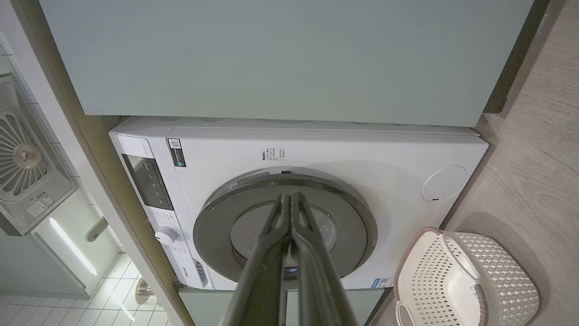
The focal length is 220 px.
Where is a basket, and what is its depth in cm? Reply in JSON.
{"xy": [463, 285], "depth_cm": 56.3}
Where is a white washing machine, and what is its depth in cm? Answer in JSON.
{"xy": [381, 174], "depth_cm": 50.7}
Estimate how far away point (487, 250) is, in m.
0.434
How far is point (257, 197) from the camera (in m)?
0.499
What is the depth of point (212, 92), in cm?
39.7
